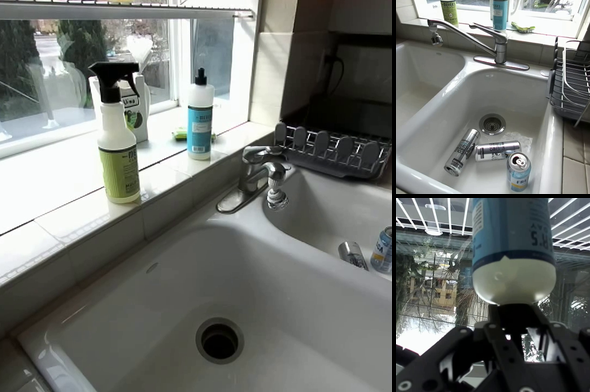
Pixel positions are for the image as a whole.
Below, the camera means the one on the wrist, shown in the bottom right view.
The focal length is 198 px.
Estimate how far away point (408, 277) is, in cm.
48.8
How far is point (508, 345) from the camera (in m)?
0.098
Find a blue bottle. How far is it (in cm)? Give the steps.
Location: (512, 233)
Endpoints: (472, 251), (553, 251)
Size in pixels = 553 - 472 = 81 px
True size ≈ 6.2 cm
Distance = focal length * true size / size in pixels = 198 * 6.2 / 81 = 15.2 cm
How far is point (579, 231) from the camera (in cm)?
35.2
